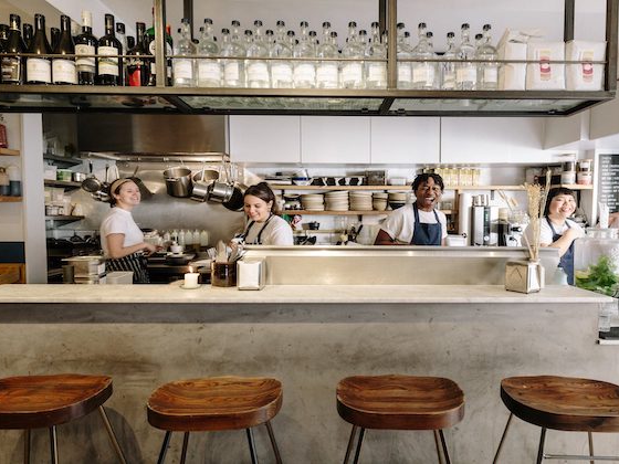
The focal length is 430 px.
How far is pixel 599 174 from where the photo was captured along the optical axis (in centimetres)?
415

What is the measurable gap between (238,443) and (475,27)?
10.1 ft

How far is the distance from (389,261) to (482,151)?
9.24 ft

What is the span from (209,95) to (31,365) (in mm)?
1389

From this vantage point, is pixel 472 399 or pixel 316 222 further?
pixel 316 222

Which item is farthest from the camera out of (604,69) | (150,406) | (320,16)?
(320,16)

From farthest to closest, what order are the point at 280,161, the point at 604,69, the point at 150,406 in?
1. the point at 280,161
2. the point at 604,69
3. the point at 150,406

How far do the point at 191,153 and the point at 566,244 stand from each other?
339cm

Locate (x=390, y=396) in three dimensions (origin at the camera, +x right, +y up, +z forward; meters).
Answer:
(0.28, -0.56, 1.45)

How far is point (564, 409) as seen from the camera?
4.28 ft

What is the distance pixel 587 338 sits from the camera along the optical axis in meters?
1.77

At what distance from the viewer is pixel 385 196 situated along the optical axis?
443 cm

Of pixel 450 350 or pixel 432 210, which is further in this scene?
pixel 432 210

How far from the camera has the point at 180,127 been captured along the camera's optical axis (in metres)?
4.34

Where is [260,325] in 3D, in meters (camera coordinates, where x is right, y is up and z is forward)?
(-0.21, -0.40, 1.90)

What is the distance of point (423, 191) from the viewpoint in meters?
3.04

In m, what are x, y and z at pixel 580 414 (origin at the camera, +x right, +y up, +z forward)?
(0.84, -0.57, 1.26)

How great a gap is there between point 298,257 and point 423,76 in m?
1.01

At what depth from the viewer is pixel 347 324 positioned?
1.88m

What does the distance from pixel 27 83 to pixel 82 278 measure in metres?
0.92

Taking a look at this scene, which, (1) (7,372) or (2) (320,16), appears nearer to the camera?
(1) (7,372)

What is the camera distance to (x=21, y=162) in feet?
11.0

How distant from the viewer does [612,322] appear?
1949 mm
